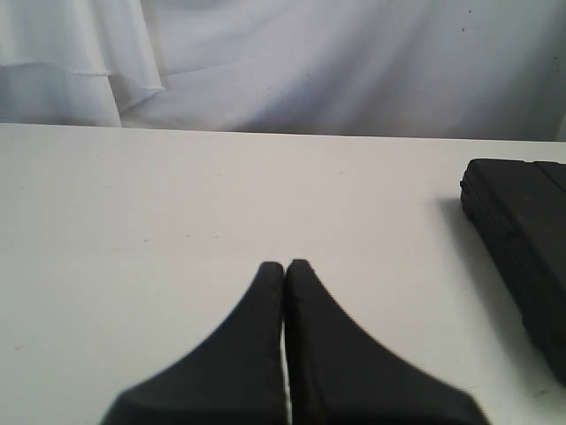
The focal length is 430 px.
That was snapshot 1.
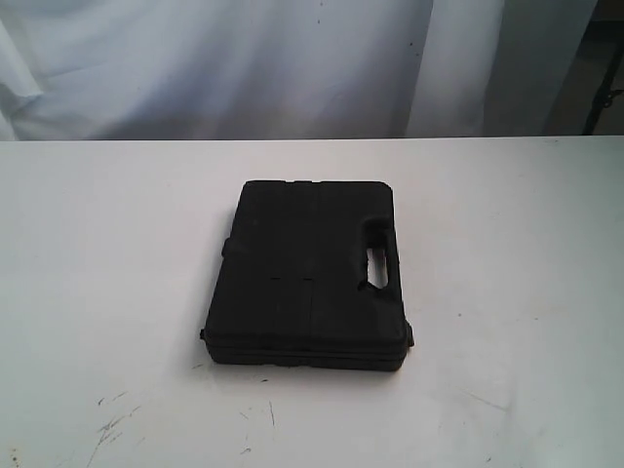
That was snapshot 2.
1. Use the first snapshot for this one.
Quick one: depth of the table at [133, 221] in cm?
47.7
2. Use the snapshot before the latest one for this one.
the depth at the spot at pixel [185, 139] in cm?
66.1
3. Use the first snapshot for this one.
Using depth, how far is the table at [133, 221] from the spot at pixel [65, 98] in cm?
40.1
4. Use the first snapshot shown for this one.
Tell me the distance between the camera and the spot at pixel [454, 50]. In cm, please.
73.3
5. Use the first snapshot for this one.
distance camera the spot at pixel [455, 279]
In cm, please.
40.8
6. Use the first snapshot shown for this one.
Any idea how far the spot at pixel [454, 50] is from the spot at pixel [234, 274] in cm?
56.0
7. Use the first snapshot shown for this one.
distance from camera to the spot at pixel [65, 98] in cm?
75.7
